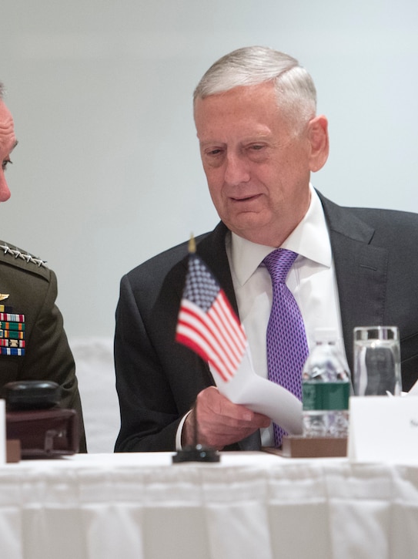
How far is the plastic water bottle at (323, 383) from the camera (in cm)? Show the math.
Edges: (326, 329), (326, 438)
Physical span ≈ 17.4 cm
Span in the image = 438 − 329 = 109 px
Focal length ≈ 3080 px
Distance from the camera = focal length × physical span / span in the image = 3080 × 17.4 / 109 = 491.7 cm
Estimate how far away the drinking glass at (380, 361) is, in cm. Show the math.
Edges: (377, 326), (377, 396)
Physical span ≈ 11.5 cm
Span in the image = 396 − 326 = 70 px
Distance from the camera = focal length × physical span / span in the image = 3080 × 11.5 / 70 = 506.0 cm
